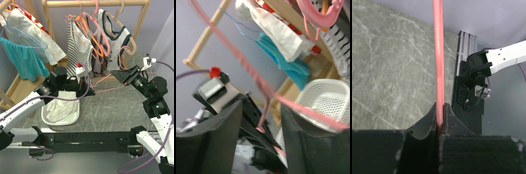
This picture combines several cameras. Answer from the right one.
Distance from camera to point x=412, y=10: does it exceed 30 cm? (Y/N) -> Y
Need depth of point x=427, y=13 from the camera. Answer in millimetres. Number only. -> 645
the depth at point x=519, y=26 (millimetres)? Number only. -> 646
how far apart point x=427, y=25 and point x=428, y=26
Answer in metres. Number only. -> 0.006
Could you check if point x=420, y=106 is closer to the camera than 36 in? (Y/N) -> Y
